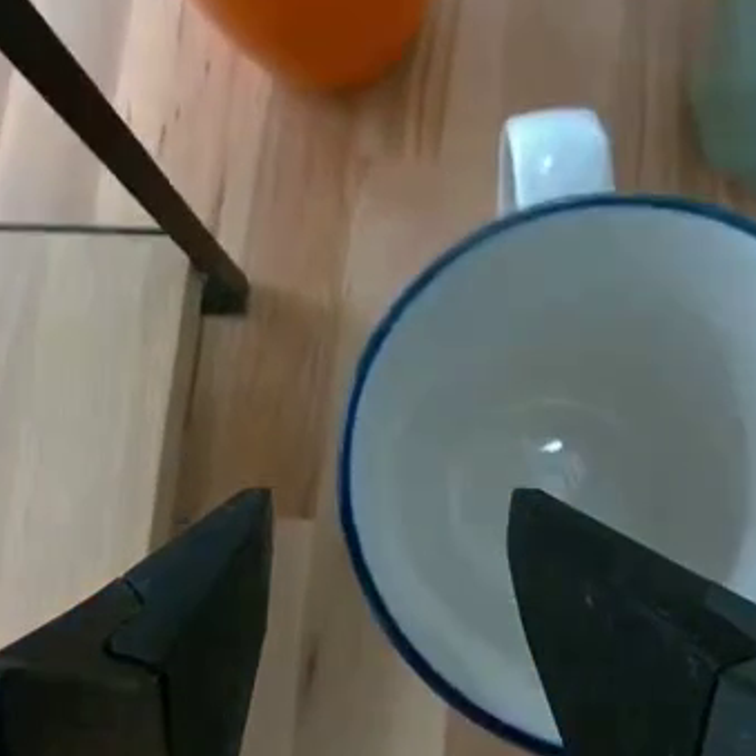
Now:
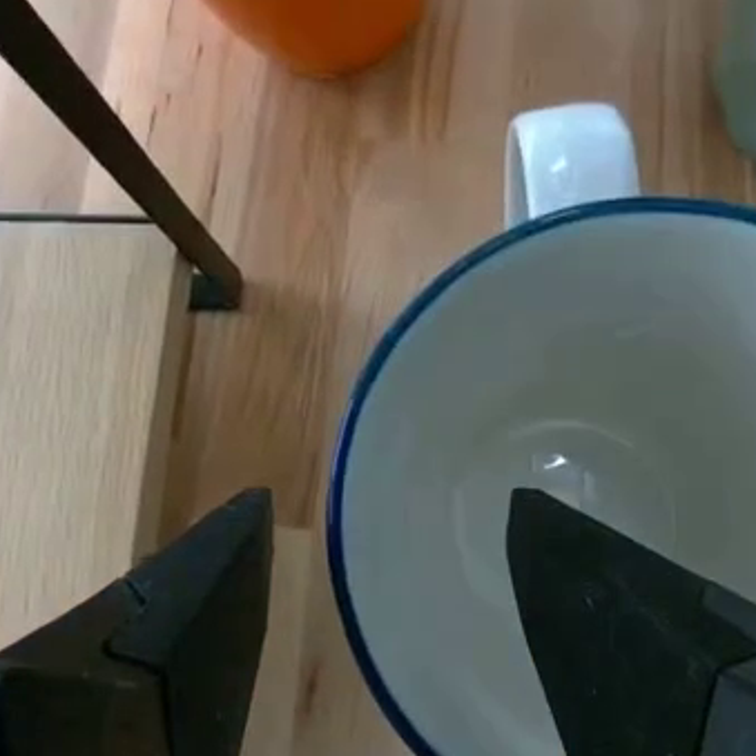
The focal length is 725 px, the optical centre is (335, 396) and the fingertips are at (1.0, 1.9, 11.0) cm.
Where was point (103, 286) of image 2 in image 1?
[120, 292]
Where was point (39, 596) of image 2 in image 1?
[65, 586]
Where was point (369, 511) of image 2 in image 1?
[375, 487]
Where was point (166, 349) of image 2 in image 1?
[179, 352]
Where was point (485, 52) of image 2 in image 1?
[477, 74]
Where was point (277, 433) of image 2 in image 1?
[281, 430]
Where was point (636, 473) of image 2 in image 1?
[613, 450]
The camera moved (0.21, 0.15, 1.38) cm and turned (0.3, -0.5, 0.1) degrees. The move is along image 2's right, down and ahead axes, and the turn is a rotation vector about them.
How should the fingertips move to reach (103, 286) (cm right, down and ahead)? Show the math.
Match in image 1: (120, 292)
Lens distortion: small
Corrected for the turn = (120, 292) rotated by (-0.3, 0.5, -0.1) degrees = (127, 296)
Parallax in x = 127 - 103 = 24 px
Pixels from centre = 127 - 335 = -208 px
Depth = (focal length * move right - pixels from centre * move ahead) / parallax = (725 * 0.21 - (-208) * 1.38) / 24 = (152.25 - (-287.04)) / 24 = 439.29 / 24 = 18.3 cm
Right of the camera = (x - centre x) * depth / focal length = (103 - 335) * 18.3 / 725 = -5.9 cm
Down from the camera = (y - centre y) * depth / focal length = (286 - 396) * 18.3 / 725 = -2.8 cm
Offset = (right, down, depth) - fingertips = (-5.9, -2.8, 18.3) - (1.0, 1.9, 11.0) = (-6.9, -4.7, 7.3) cm
Between the fingers? no
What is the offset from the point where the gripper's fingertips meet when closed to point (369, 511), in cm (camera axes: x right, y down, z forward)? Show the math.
Match in image 1: (375, 487)
Lens distortion: too large to triangulate
Depth by eye ~ 10.0 cm
Right of the camera = (x - centre x) * depth / focal length = (369 - 335) * 10.0 / 725 = 0.5 cm
Down from the camera = (y - centre y) * depth / focal length = (511 - 396) * 10.0 / 725 = 1.6 cm
Offset = (right, down, depth) - fingertips = (0.5, 1.6, 10.0) - (1.0, 1.9, 11.0) = (-0.5, -0.3, -1.0) cm
Between the fingers? yes
